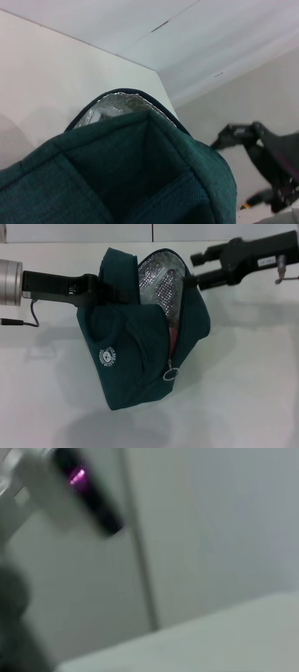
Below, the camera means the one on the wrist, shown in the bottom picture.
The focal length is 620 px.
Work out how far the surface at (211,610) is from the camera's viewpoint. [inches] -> 40 inches
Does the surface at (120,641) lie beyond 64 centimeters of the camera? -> yes
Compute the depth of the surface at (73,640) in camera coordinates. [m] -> 1.46 meters
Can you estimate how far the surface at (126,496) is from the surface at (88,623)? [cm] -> 32 centimeters
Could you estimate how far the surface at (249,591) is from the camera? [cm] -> 86 centimeters
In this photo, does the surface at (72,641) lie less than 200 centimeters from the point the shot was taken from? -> yes
